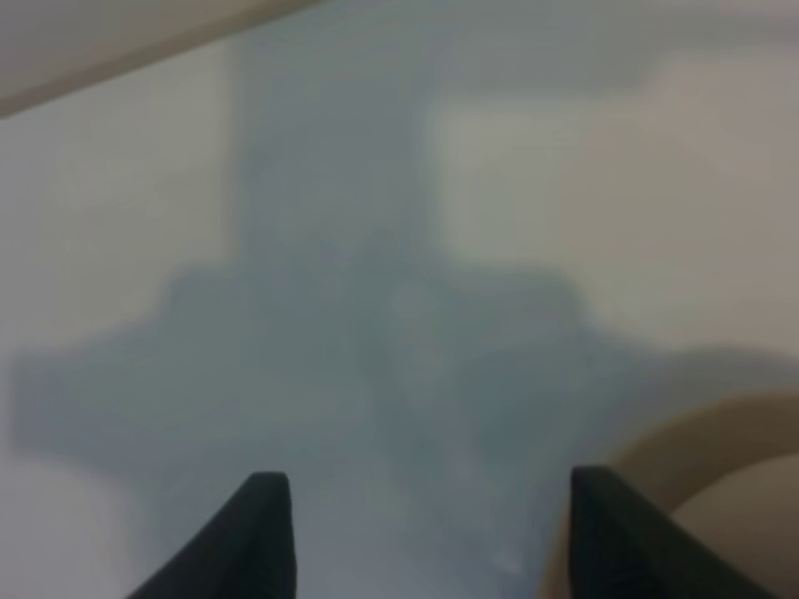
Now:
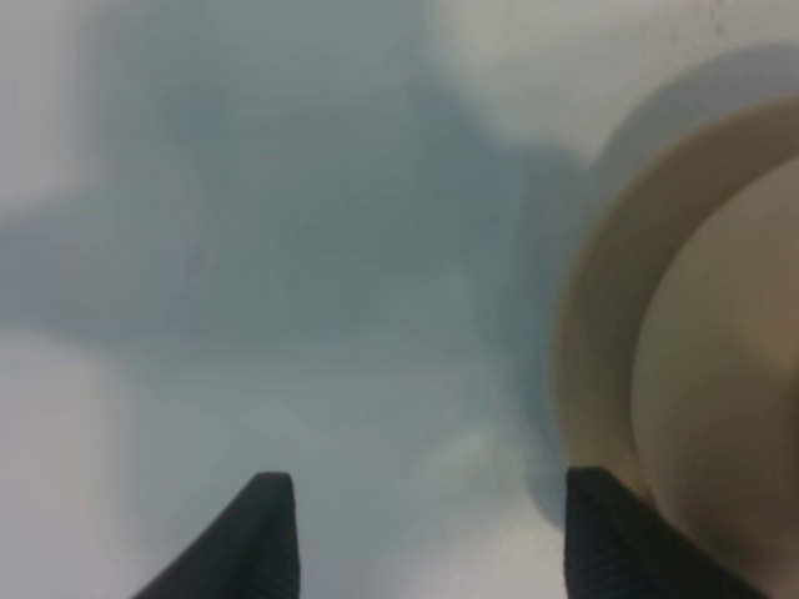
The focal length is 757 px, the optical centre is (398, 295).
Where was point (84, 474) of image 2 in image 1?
out of view
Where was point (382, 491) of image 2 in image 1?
out of view
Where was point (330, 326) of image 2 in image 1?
out of view
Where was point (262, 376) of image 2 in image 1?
out of view
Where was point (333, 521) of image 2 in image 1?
out of view
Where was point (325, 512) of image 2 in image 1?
out of view
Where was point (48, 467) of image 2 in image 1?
out of view
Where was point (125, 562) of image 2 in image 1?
out of view
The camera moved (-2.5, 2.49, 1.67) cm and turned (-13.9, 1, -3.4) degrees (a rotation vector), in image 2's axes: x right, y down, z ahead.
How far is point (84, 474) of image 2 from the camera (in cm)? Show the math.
Match in image 1: out of view, so can't triangulate
Estimated depth ≈ 15.3 cm
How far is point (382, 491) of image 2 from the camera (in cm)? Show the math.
Match in image 1: out of view, so can't triangulate
Estimated depth ≈ 14.9 cm
